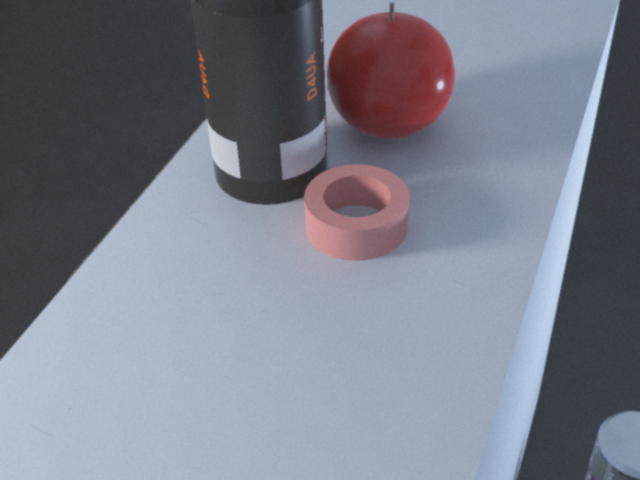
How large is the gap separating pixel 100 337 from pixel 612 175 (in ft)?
3.03

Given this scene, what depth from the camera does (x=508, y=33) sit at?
1.884ft

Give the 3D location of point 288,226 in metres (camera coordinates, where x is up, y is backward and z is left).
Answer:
(0.007, -0.437, 0.015)

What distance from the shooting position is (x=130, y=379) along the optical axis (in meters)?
0.37

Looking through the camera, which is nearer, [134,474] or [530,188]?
[134,474]

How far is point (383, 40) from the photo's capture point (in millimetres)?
449

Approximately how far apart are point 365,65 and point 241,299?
138 millimetres

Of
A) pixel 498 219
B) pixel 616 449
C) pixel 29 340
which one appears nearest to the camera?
pixel 29 340

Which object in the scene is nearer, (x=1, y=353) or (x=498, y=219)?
(x=498, y=219)

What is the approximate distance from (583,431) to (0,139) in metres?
0.89

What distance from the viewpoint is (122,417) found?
35.2 cm

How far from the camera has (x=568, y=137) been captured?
48.6 cm

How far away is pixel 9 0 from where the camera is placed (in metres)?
1.61

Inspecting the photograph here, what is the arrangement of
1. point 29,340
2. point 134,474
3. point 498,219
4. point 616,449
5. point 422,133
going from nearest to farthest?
point 134,474, point 29,340, point 498,219, point 422,133, point 616,449

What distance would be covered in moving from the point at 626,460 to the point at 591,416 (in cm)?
18.4

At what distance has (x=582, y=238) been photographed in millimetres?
1074

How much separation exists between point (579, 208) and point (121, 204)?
58.5 cm

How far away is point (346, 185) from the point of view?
438 millimetres

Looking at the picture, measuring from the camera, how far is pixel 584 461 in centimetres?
83.8

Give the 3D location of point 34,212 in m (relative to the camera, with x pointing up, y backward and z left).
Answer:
(0.035, -1.146, 0.368)

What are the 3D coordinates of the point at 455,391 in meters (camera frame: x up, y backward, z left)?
(-0.061, -0.357, -0.054)

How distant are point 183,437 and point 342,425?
62mm

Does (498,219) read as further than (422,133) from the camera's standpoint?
No
